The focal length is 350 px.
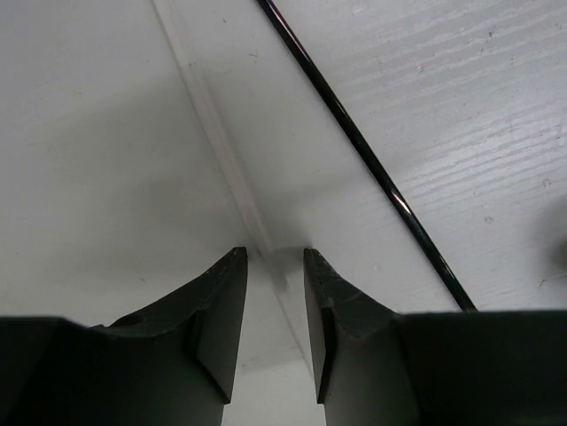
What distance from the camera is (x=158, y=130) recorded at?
0.127m

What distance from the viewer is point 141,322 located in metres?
0.071

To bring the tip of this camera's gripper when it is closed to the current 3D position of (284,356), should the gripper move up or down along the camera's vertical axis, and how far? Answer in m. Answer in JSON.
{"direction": "down", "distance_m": 0.056}

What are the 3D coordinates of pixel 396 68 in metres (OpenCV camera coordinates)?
(0.037, -0.050, 0.115)

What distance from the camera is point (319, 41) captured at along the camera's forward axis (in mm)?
112

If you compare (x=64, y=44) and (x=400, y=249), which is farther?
(x=400, y=249)

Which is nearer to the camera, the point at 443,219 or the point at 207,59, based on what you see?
the point at 207,59

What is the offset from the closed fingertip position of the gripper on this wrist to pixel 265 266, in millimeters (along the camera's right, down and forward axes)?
(-3, 5, 5)

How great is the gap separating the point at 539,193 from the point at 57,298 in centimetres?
21.9

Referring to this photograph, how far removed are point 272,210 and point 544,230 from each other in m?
0.113

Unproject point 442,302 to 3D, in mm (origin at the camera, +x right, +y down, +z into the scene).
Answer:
(73, 39, 161)

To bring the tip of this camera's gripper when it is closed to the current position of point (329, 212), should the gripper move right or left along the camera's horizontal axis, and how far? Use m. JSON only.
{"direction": "right", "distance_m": 0.023}

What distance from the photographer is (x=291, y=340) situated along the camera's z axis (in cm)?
17.6

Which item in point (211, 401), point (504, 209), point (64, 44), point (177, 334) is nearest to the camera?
point (177, 334)

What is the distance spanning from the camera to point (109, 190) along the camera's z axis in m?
0.139

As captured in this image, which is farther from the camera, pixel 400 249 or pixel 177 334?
pixel 400 249

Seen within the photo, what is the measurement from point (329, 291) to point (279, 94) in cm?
6.9

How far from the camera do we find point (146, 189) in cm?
13.9

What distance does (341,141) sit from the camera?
0.417 feet

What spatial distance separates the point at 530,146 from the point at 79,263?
0.193 metres

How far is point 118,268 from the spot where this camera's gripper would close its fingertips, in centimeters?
7.2

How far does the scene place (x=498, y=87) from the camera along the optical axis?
117 millimetres

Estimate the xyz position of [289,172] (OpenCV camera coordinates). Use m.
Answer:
(0.001, -0.017, 0.133)

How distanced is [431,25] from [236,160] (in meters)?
0.079

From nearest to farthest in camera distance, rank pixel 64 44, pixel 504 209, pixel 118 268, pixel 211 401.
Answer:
1. pixel 211 401
2. pixel 64 44
3. pixel 504 209
4. pixel 118 268

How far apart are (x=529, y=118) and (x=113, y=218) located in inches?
6.47

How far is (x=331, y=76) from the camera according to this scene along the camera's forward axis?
11.7 centimetres
